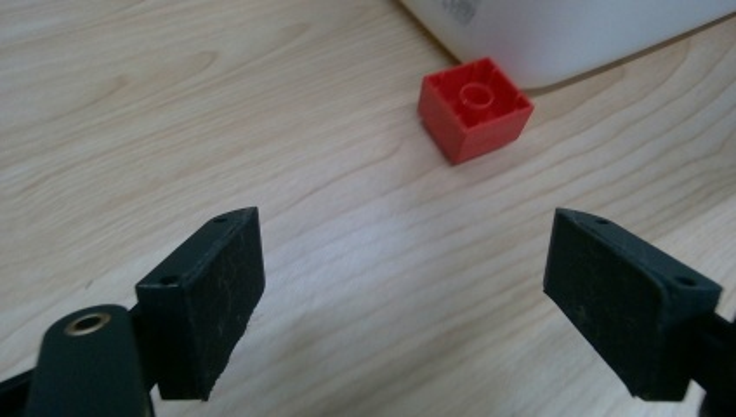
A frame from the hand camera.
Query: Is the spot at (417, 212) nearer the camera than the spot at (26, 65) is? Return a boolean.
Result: True
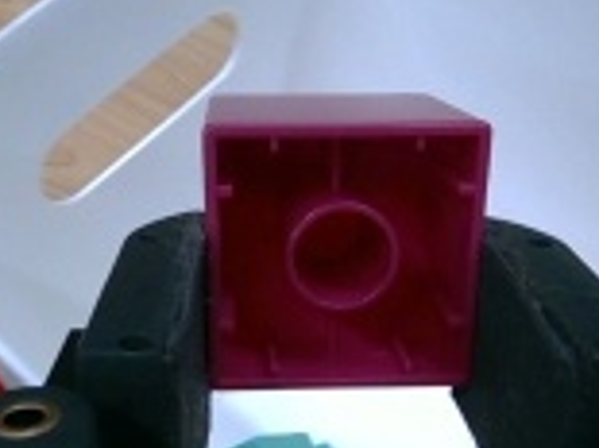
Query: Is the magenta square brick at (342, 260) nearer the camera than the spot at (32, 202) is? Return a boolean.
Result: True
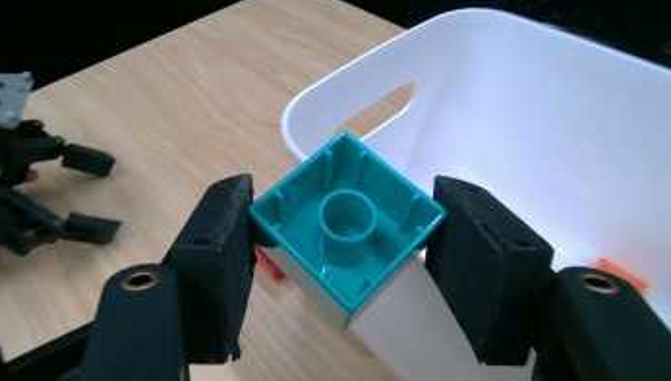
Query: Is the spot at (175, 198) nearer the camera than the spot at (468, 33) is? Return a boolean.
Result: False
